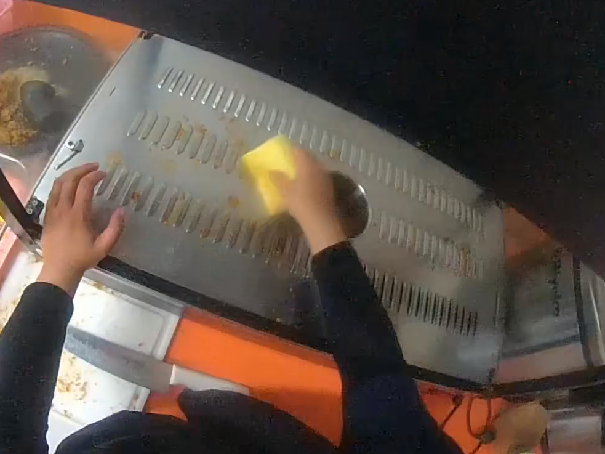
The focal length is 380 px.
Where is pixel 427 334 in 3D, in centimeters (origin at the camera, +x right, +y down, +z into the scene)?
(22.3, 18.0, 61.1)

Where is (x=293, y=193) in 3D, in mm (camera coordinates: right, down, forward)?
(-12, -46, 528)

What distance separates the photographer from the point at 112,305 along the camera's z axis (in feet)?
1.736

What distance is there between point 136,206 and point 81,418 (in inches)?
13.37

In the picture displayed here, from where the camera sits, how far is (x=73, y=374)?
1.508ft

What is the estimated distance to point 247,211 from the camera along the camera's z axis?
1.811 feet

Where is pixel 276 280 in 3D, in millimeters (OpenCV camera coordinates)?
(-36, 75, 533)

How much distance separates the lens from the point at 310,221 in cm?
52.0

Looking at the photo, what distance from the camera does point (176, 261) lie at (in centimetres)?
48.2

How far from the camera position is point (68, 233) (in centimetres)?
37.1

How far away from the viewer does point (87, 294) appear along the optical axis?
517 millimetres

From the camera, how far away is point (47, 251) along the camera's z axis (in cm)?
36.9

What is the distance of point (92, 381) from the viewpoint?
0.470 meters
